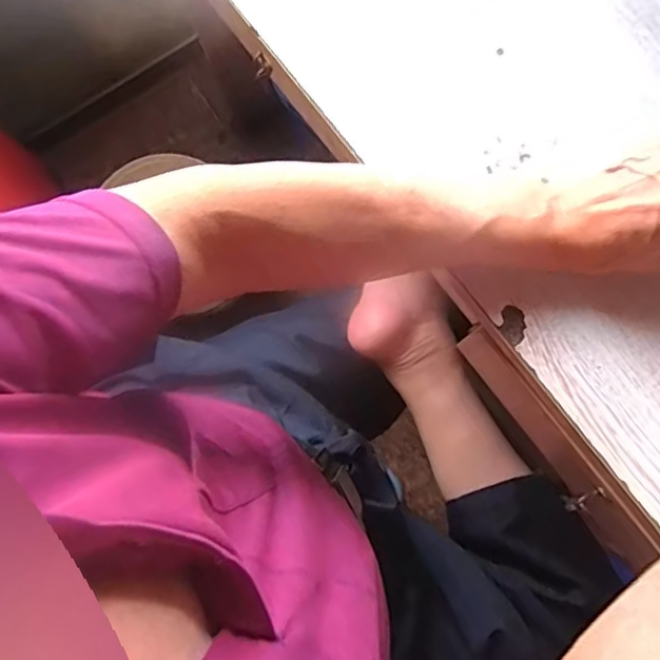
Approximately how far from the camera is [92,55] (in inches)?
46.88

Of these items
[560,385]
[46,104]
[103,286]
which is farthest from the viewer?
[46,104]

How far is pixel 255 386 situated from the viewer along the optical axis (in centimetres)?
53.8

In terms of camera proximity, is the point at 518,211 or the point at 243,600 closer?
the point at 243,600

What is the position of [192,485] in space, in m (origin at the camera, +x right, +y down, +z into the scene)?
(-0.066, 0.073, 0.294)

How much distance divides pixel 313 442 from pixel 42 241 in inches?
11.92

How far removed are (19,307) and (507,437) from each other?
1.558ft

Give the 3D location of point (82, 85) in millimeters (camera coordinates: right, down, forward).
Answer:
(-528, -523, 1227)

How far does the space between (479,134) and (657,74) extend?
0.146 m

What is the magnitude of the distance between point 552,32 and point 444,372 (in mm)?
321

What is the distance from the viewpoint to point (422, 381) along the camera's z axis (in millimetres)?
590

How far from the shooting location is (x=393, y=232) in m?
0.360

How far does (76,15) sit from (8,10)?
4.61 inches

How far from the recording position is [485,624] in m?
0.529

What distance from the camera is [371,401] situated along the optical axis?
25.08 inches

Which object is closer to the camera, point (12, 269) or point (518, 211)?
point (12, 269)

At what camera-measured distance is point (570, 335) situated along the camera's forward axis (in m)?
0.407

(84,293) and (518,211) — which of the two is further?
(518,211)

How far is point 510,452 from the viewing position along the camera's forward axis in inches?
23.49

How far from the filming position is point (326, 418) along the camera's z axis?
535 mm

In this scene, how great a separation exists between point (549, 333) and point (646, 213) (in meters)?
0.104

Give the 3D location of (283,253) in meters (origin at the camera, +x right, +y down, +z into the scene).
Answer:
(-0.028, -0.047, 0.353)

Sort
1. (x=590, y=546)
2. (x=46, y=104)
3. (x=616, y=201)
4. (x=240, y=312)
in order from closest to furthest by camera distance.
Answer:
(x=616, y=201) → (x=590, y=546) → (x=240, y=312) → (x=46, y=104)
